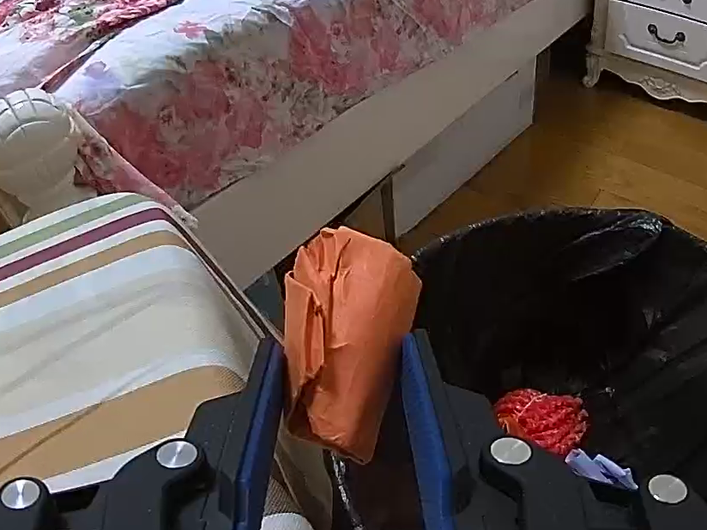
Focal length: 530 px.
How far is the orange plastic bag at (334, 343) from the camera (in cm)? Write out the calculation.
True size ≈ 5.1 cm
Endpoints: (306, 439), (368, 235)
Apparent size = √((368 - 306)² + (439 - 235)²) = 213 px
Depth = focal length · true size / apparent size = 530 · 5.1 / 213 = 12.7 cm
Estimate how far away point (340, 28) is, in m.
0.686
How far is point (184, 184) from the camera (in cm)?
59.3
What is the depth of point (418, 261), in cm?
29.8
